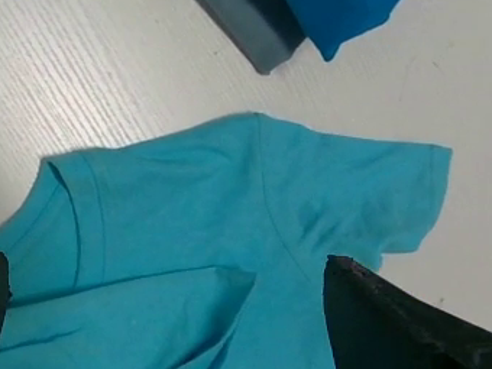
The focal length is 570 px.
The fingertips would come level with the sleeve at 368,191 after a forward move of 19.8 centimeters.
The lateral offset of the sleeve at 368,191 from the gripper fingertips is 14.4 centimeters to the right.
